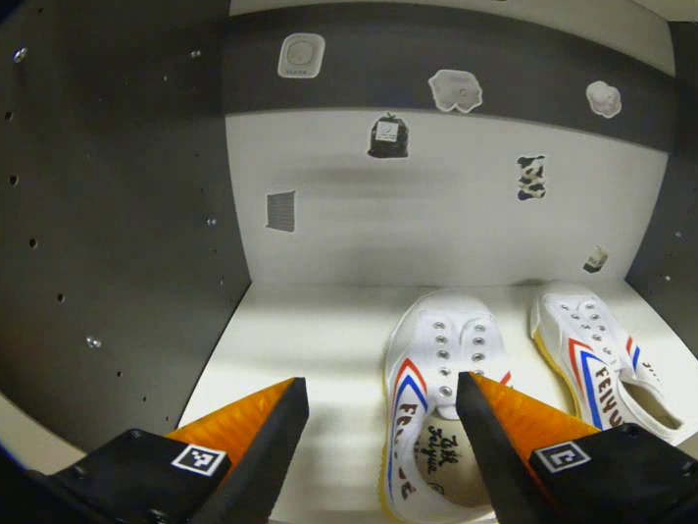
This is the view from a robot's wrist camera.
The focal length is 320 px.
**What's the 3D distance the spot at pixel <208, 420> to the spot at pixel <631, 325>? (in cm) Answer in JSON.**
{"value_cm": 38.4}

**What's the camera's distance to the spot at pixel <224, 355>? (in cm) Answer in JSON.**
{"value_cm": 24.7}

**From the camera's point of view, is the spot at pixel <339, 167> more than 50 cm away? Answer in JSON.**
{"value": false}

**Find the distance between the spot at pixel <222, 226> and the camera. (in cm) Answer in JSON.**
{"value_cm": 27.6}

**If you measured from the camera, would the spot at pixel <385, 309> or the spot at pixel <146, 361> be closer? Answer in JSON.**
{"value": "spot at pixel <146, 361>"}

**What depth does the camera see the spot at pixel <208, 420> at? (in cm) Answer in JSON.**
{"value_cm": 10.3}

